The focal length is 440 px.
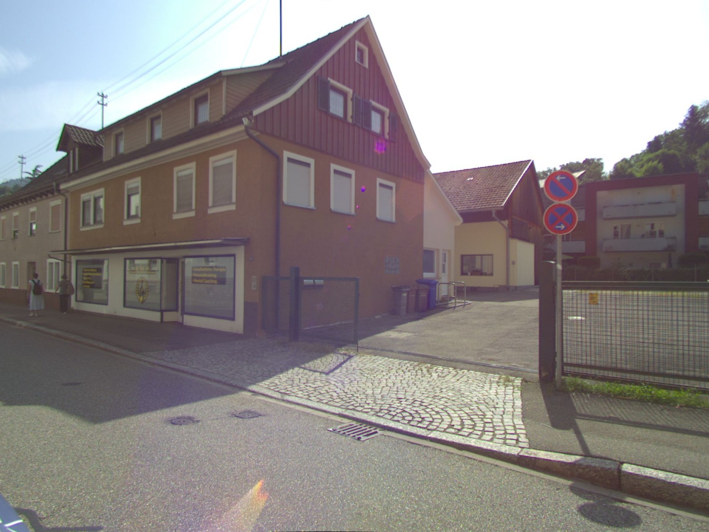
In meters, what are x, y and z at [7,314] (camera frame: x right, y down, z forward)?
(-15.40, 2.10, 18.75)

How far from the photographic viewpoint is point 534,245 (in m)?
30.8

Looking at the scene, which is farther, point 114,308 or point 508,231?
point 508,231

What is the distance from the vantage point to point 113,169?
15045 millimetres

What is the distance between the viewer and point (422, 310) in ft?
50.8

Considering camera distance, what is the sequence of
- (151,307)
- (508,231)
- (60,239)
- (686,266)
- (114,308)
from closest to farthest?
(151,307) → (114,308) → (60,239) → (508,231) → (686,266)

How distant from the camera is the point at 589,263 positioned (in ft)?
136

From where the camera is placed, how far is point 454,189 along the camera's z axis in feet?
95.5

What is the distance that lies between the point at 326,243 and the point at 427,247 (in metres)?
6.57

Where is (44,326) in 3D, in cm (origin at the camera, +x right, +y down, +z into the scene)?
(-1015, 194, 1392)

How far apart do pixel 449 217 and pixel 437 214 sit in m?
1.28

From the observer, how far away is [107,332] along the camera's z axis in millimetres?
12680

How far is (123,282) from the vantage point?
1521cm

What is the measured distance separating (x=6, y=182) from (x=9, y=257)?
18090 millimetres

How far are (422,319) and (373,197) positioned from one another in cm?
421

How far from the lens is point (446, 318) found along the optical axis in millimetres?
14442

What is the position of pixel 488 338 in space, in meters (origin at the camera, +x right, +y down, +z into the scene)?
(3.09, 1.62, 10.47)

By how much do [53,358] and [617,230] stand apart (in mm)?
52306

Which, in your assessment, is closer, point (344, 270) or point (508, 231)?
point (344, 270)

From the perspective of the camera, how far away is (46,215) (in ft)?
66.9

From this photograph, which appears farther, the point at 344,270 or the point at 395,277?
the point at 395,277

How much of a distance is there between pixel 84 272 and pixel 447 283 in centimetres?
1537

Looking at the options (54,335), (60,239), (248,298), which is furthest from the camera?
(60,239)
